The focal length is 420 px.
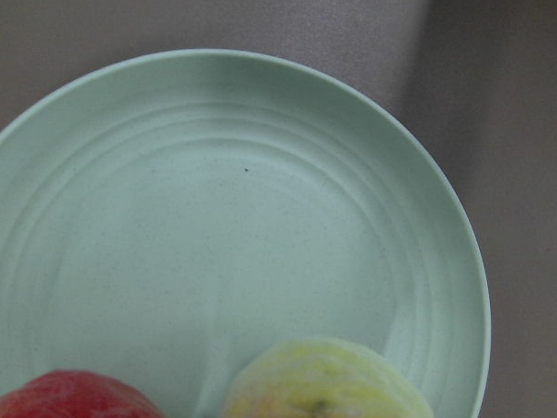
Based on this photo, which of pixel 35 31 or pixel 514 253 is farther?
pixel 514 253

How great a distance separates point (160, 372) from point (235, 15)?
6.66 inches

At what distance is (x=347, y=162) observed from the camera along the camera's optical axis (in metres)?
0.195

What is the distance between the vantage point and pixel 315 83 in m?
0.184

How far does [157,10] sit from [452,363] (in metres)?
0.210

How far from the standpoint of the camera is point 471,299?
0.185 metres

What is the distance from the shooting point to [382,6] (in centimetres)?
21.1

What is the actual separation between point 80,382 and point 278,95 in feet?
0.461

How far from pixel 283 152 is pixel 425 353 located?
0.368 ft

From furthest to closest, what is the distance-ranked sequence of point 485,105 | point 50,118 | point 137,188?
1. point 485,105
2. point 137,188
3. point 50,118

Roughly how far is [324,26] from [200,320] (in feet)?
0.501

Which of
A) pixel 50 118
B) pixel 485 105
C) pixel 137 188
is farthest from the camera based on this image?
pixel 485 105

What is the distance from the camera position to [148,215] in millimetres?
191

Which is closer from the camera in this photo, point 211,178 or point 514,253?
point 211,178

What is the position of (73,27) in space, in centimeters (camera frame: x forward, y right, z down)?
(19.5, -9.4, -8.4)

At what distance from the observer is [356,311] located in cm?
20.1

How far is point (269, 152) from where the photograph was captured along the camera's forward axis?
0.639 ft

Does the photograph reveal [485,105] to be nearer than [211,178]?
No

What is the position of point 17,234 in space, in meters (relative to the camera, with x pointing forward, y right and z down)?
(0.176, -0.107, 0.010)

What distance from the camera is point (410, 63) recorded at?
8.32 inches

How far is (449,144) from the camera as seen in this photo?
0.213 metres

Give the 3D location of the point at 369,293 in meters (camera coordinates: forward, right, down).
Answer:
(0.200, 0.043, 0.040)

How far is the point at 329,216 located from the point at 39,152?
126mm
